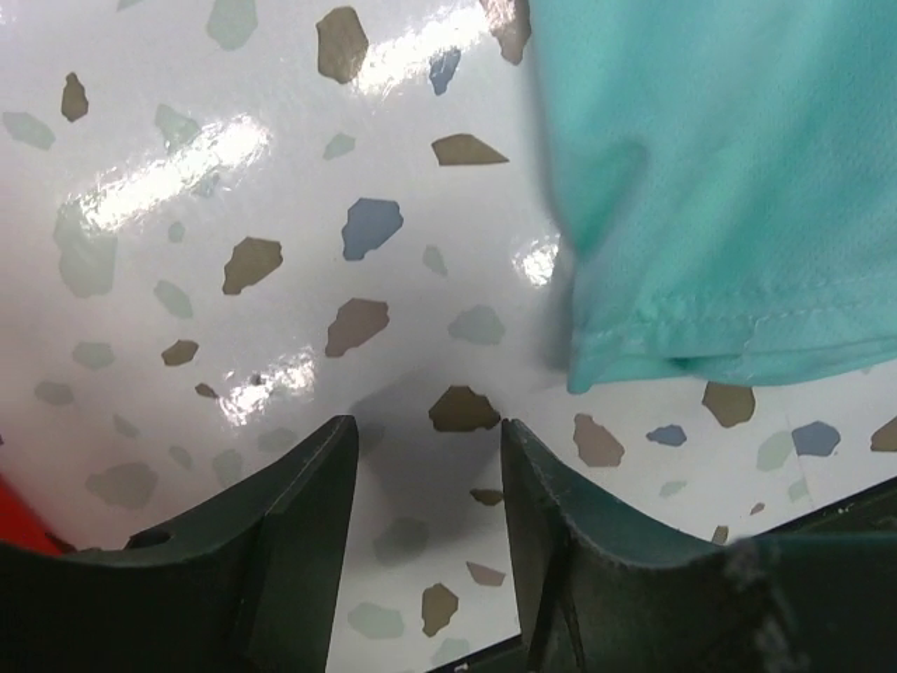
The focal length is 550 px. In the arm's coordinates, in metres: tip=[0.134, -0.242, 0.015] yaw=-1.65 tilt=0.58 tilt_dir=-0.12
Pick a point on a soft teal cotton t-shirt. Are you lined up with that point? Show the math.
Soft teal cotton t-shirt: at (723, 129)
Going straight down, the gripper lands at: (427, 421)
Gap right in the picture ≈ 0.070 m
Gap up in the picture ≈ 0.078 m
Picture right, in the arm's axes = (cos(yaw), sin(yaw)) = (cos(-1.65), sin(-1.65)) = (-0.079, -0.997)
Picture up, in the arm's axes = (-sin(yaw), cos(yaw)) = (0.997, -0.079)
Move = gap right × picture right + gap up × picture up = 0.070 × (-0.079, -0.997) + 0.078 × (0.997, -0.079) = (0.072, -0.076) m
New position = tip + move = (0.134, -0.242) + (0.072, -0.076) = (0.206, -0.318) m
Distance to move = √(0.072² + (-0.076)²) = 0.105 m
Lined up (within 0.02 m)? 0.105 ≥ 0.02, so no
